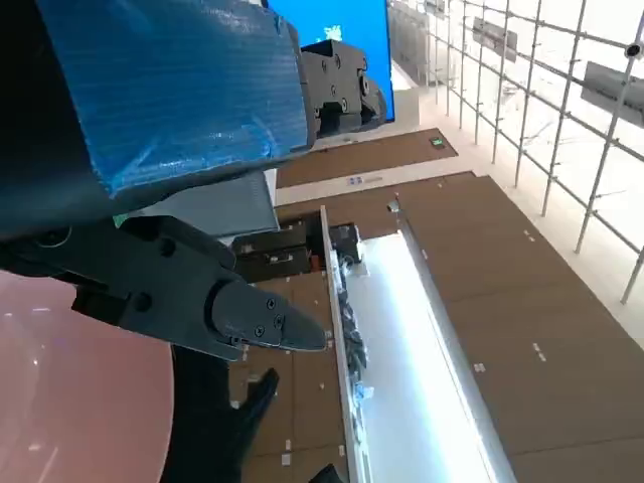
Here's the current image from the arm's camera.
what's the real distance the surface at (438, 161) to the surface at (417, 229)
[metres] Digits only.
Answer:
1.29
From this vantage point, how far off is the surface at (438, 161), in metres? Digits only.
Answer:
3.97
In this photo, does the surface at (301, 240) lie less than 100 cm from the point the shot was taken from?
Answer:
no
